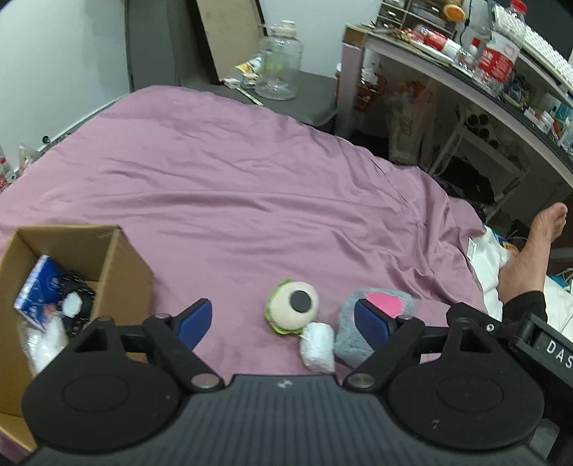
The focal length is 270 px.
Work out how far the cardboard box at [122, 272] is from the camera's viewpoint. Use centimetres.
About 18.0 cm

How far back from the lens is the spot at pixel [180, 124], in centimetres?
About 44.6 cm

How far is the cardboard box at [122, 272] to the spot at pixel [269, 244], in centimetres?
About 17.3 cm

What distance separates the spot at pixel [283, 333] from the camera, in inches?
About 9.5 in

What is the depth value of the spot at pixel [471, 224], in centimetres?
About 38.2 cm

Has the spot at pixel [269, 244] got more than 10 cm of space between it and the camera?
Yes

